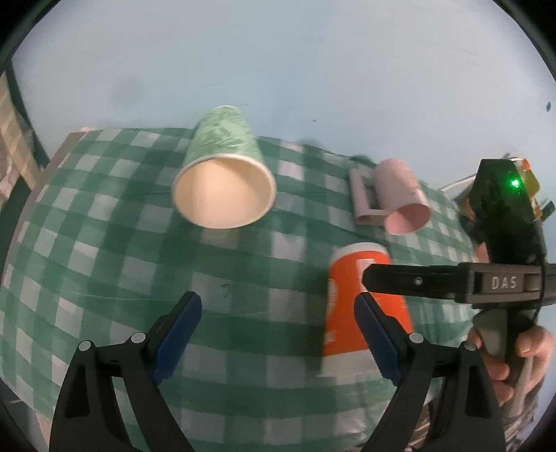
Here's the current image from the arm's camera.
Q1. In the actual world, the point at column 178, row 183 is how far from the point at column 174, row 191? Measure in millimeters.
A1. 9 mm

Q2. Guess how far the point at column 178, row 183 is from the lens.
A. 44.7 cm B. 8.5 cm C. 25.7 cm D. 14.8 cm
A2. D

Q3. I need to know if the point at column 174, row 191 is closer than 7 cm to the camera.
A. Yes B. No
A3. B

